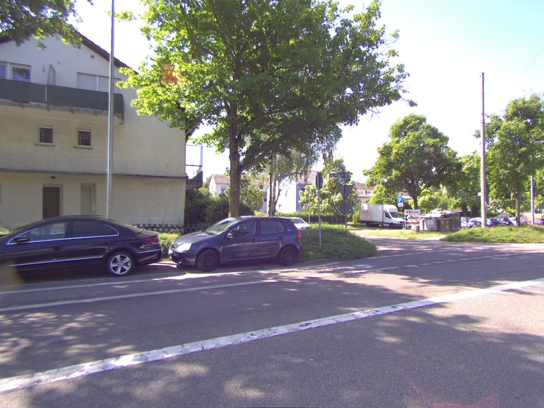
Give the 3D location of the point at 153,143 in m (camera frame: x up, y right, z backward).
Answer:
(3.10, -6.32, -18.04)

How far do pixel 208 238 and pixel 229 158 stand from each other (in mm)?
4551

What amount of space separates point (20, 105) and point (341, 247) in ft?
49.4

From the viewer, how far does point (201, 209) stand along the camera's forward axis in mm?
18662

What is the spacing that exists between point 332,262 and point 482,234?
1503cm

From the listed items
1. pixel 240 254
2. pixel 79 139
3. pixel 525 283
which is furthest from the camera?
pixel 79 139

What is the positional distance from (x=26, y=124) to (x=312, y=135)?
44.0 feet

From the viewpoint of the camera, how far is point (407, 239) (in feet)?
63.6

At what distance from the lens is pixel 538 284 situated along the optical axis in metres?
6.56

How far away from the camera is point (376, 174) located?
27.1 m

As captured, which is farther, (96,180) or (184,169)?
(184,169)

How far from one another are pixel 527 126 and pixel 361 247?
19.9 metres

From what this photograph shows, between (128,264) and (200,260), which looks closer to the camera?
(128,264)

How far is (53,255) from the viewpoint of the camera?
7.73 metres

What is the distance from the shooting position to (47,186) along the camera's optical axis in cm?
1630

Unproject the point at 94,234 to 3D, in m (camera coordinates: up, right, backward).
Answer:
(-0.72, -4.29, -8.23)

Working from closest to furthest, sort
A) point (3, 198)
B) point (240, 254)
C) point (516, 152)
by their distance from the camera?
1. point (240, 254)
2. point (3, 198)
3. point (516, 152)

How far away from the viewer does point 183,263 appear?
32.7 ft

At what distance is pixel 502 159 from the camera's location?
2362cm

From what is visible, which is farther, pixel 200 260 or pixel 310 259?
pixel 310 259

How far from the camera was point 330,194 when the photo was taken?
43499 mm

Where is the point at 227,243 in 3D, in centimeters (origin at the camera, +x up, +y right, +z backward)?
(-110, -125, -958)

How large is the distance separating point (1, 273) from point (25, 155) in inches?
440
